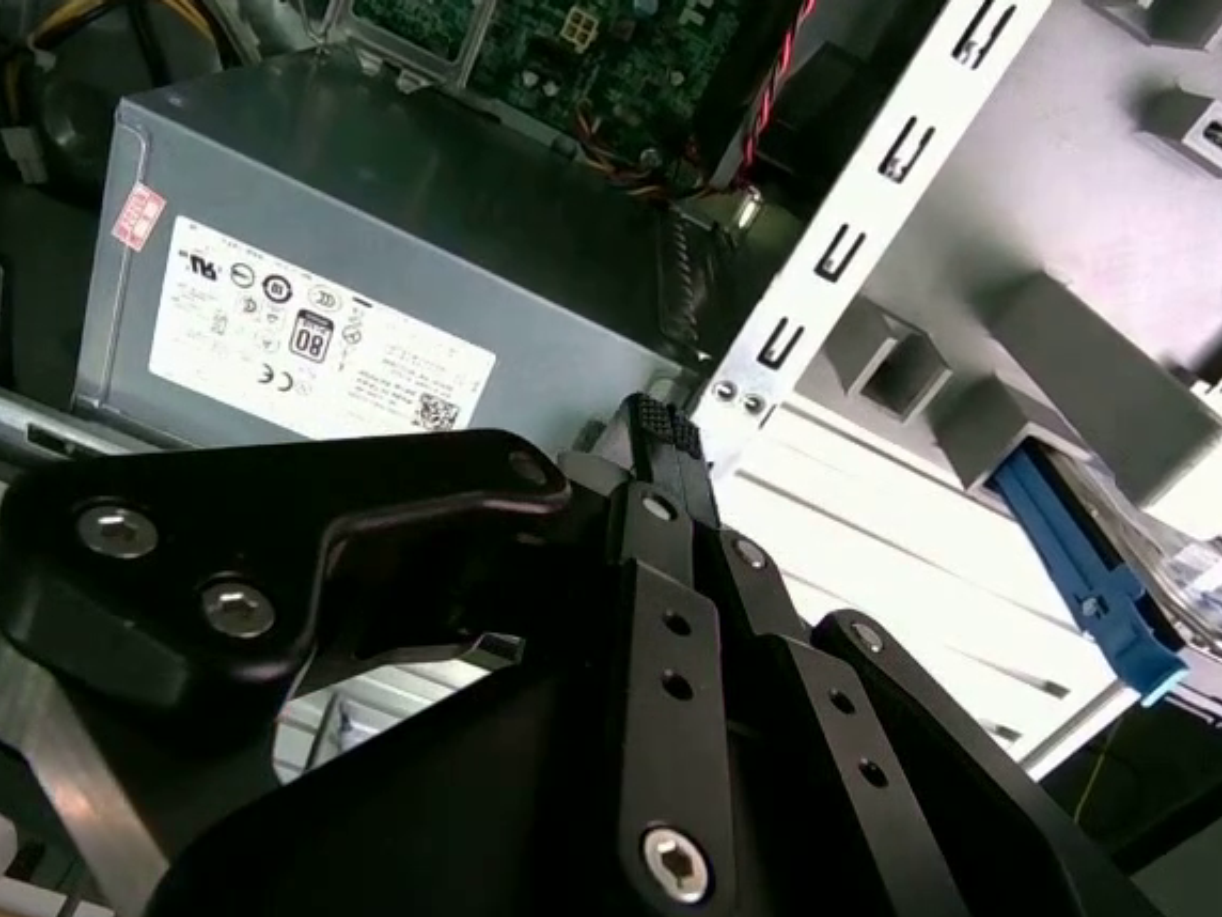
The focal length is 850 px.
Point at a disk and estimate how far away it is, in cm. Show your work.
Position in the image: (1084, 561)
Opposite edges: (1059, 595), (1115, 552)
Apparent span = √((1115 − 1059)² + (595 − 552)²) = 71 px
Real span ≈ 2.2 cm
Depth = focal length × real span / apparent span = 850 × 2.2 / 71 = 26.3 cm
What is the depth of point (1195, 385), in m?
0.343
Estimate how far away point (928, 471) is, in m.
0.395
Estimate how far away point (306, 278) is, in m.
0.194
